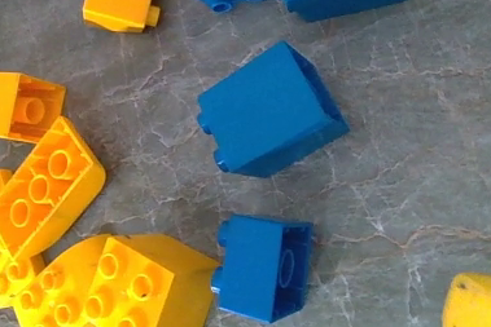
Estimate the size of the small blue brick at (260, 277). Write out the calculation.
Actual size ≈ 3.2 cm
Edges: (256, 320), (267, 218)
Apparent size = √((267 - 256)² + (320 - 218)²) = 103 px
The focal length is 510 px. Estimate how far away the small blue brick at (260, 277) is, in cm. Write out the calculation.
Distance = focal length · actual size / apparent size = 510 · 3.2 / 103 = 15.8 cm
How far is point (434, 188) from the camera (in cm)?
16.9
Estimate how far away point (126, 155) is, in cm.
23.8
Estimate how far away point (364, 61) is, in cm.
18.9
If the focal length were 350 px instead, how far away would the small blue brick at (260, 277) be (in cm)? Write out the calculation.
Distance = focal length · actual size / apparent size = 350 · 3.2 / 103 = 10.9 cm
